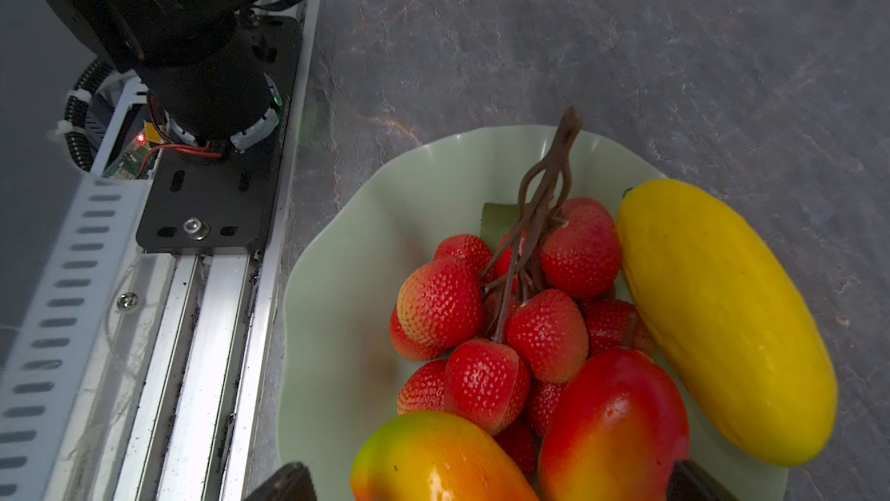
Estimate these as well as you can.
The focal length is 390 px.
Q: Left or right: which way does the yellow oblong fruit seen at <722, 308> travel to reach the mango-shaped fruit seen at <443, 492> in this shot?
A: Left.
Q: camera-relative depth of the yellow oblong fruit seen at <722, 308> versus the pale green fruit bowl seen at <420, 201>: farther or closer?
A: Closer.
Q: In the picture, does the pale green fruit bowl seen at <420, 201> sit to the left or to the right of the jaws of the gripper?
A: Left.
